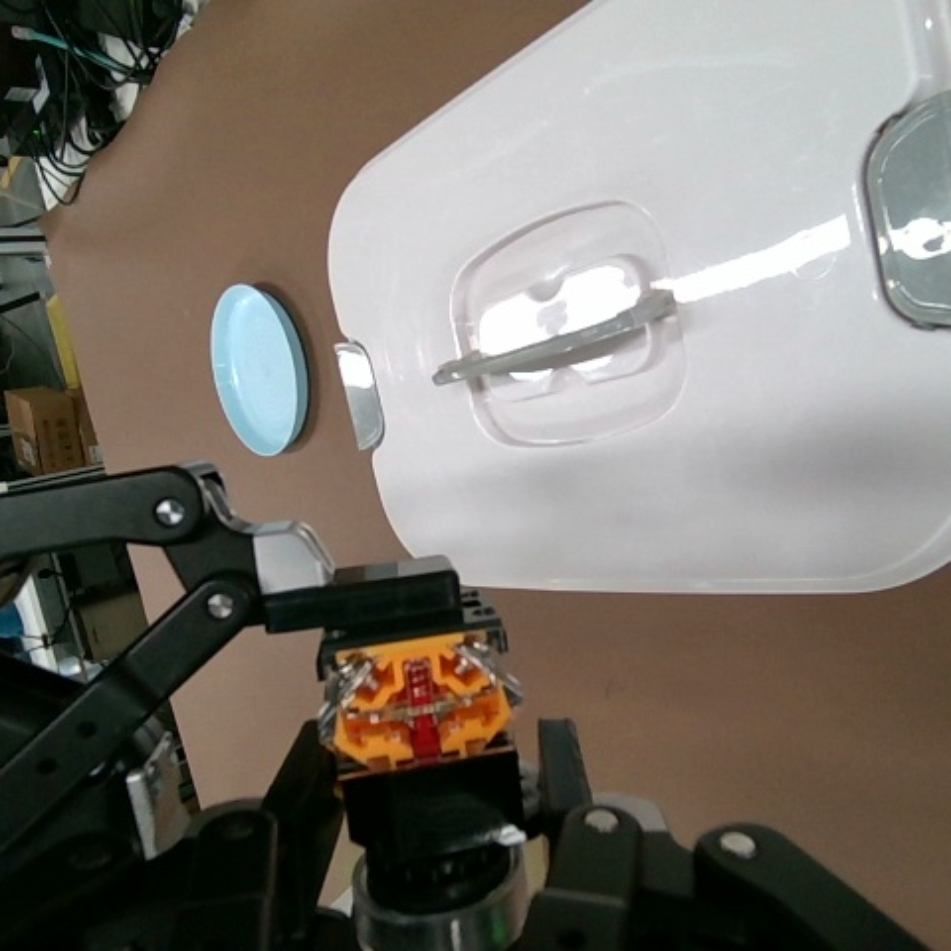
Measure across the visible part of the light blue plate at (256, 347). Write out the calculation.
Real span ≈ 18.4 cm
Edge pixels: (249, 286), (270, 455)
Span in pixels = √((270 − 249)² + (455 − 286)²) = 170 px
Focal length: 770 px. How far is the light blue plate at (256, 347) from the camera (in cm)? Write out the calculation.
Distance from the camera = focal length × real span ÷ span in pixels = 770 × 18.4 ÷ 170 = 83.3 cm
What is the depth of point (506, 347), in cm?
36.5
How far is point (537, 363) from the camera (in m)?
0.35
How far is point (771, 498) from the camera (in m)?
0.28
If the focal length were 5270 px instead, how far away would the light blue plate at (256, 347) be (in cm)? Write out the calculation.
Distance from the camera = focal length × real span ÷ span in pixels = 5270 × 18.4 ÷ 170 = 570.4 cm
